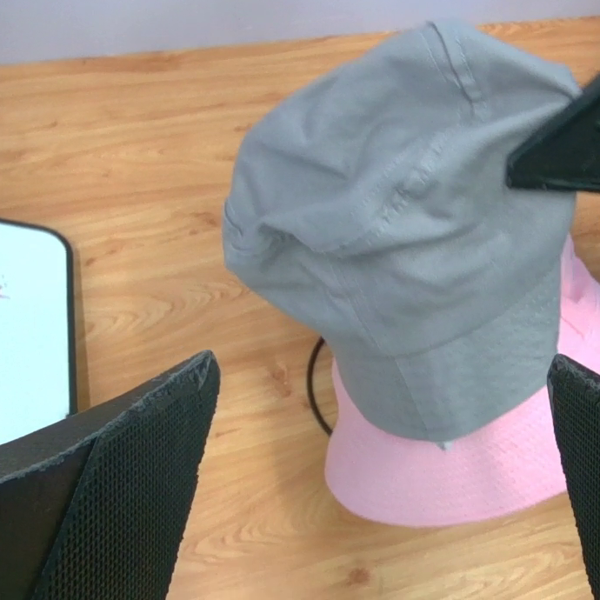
1. If I drag the grey hat seen at <387, 242> straight toward the pink hat seen at <503, 479>, which way does it move in the image, right or left?
1) right
2) left
1
2. Seen from the camera, does reaching the grey hat seen at <387, 242> from its right put the hand between the pink hat seen at <503, 479> and the grey hat seen at <387, 242>?
1) no
2) yes
2
3. If you convert top-origin pixel y to y-up coordinates using y' = height - y, which has the smaller y', the grey hat seen at <387, 242> or the pink hat seen at <503, 479>?
1) the pink hat
2) the grey hat
1
